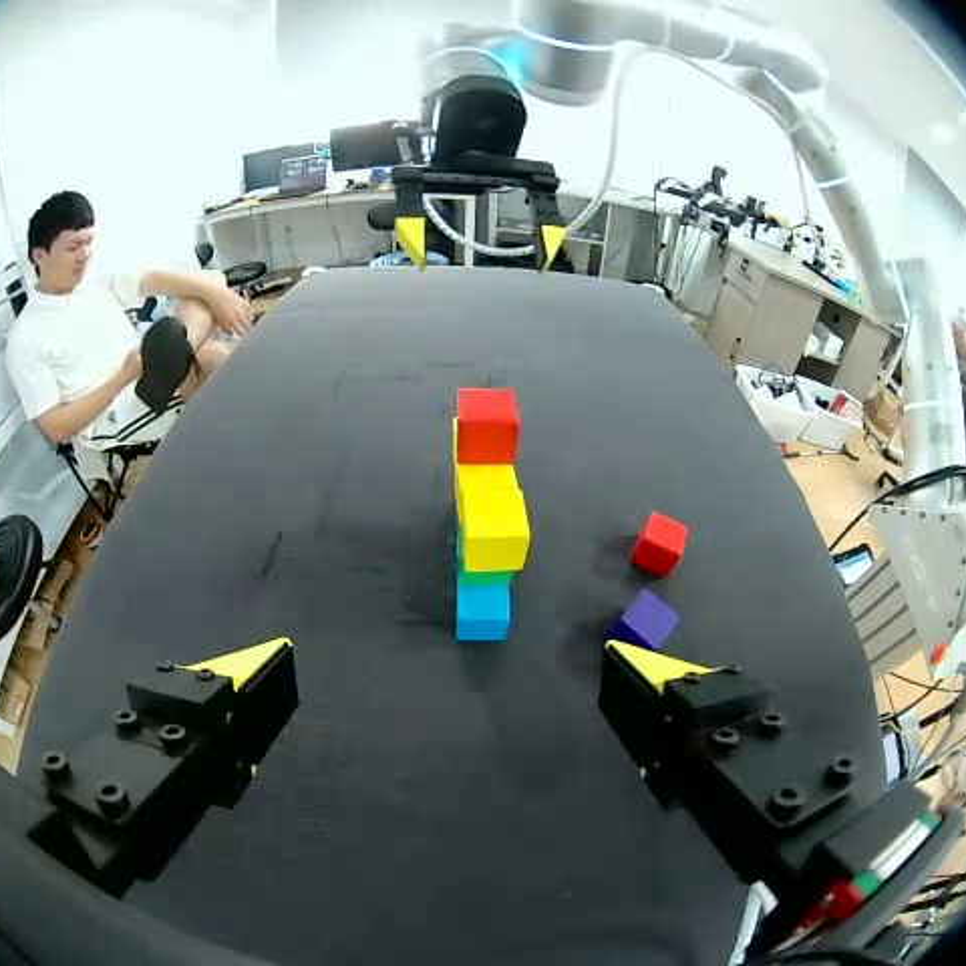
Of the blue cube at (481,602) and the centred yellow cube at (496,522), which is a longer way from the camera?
the blue cube

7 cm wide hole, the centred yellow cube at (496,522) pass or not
yes

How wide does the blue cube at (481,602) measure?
approximately 3.0 cm

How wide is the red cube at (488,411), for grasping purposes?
approximately 3.0 cm

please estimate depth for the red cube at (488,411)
approximately 21.1 cm

